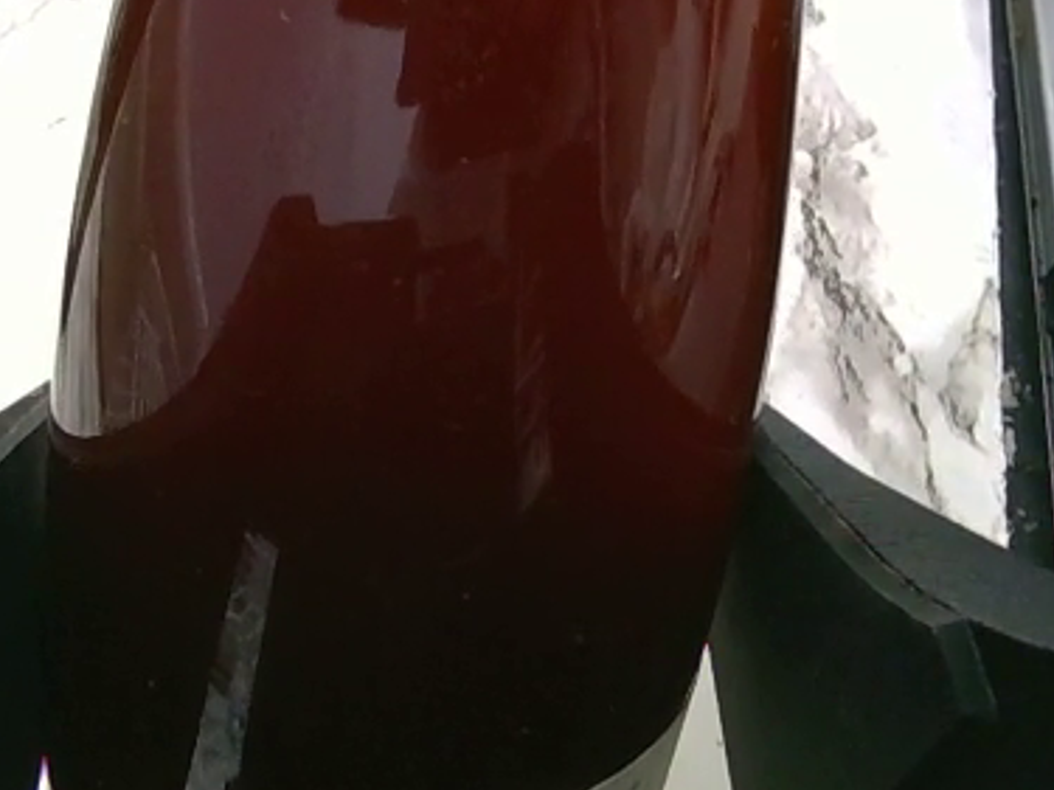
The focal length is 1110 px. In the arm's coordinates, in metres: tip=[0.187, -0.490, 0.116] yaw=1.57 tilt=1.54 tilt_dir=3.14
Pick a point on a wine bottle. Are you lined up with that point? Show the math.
Wine bottle: at (434, 141)
Spot straight below the gripper: (392, 406)
Offset right in the image ≈ 0.007 m
Offset up in the image ≈ -0.019 m, after correcting for the viewing angle (in raw pixels, the point is above the landing spot)
Image right, in the arm's axes = (cos(yaw), sin(yaw)) = (cos(1.57), sin(1.57)) = (0.001, 1.000)
Image up, in the arm's axes = (-sin(yaw), cos(yaw)) = (-1.000, 0.001)
Move = offset right · image right + offset up · image up = 0.007 · (0.001, 1.000) + (-0.019) · (-1.000, 0.001) = (0.019, 0.007) m
Target = tip + move = (0.187, -0.490) + (0.019, 0.007) = (0.206, -0.483) m
Distance to move = √(0.019² + 0.007²) = 0.02025 m
Lined up (within 0.02 m)? 0.02025 ≥ 0.02, so no
